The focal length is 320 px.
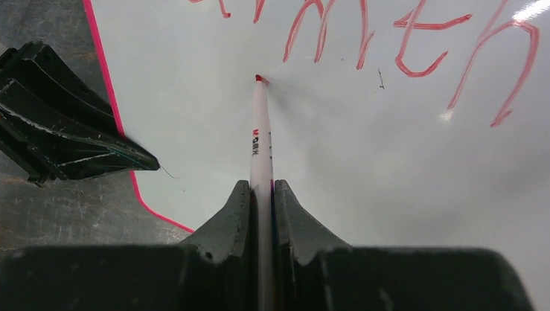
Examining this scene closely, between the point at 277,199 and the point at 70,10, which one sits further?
the point at 70,10

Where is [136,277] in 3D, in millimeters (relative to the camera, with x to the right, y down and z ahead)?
(-13, 12, 31)

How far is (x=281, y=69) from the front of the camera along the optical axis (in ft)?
0.563

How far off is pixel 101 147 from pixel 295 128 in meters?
0.165

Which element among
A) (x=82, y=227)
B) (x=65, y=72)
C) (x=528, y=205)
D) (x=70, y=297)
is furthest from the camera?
(x=82, y=227)

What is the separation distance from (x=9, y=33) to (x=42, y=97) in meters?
0.236

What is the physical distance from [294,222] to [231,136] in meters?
0.134

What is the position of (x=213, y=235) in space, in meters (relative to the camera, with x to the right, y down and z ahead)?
(-0.016, 0.021, 0.083)

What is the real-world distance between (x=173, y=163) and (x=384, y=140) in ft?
0.555

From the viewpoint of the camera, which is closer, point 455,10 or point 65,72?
point 455,10

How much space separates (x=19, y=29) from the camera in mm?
383

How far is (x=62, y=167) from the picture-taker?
0.846 ft

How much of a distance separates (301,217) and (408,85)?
95 millimetres

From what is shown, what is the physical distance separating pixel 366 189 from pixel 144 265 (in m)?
0.192

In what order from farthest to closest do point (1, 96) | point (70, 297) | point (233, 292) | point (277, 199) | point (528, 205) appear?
point (1, 96), point (528, 205), point (277, 199), point (233, 292), point (70, 297)

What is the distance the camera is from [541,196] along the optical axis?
171 millimetres

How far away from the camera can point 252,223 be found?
0.095 metres

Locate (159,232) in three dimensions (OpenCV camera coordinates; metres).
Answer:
(-0.130, 0.087, 0.359)

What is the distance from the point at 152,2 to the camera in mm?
169

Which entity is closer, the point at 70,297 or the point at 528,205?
the point at 70,297

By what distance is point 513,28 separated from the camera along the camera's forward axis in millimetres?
125

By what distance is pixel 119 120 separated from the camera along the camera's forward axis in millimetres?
250

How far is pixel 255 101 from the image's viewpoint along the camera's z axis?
167 mm
